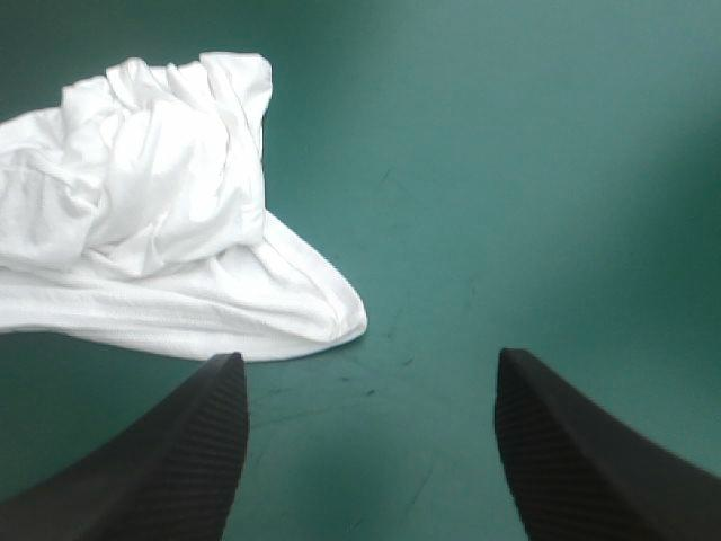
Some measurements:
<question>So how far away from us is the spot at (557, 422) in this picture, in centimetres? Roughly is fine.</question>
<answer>9 cm</answer>
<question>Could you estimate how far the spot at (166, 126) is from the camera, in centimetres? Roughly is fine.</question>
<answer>38 cm</answer>
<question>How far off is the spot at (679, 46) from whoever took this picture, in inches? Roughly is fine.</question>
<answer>20 in</answer>
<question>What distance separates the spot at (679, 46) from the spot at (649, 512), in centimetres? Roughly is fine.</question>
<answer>55 cm</answer>
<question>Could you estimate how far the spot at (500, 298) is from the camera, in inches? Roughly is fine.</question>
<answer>16 in</answer>
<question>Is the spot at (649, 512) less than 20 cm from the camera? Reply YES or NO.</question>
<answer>YES</answer>
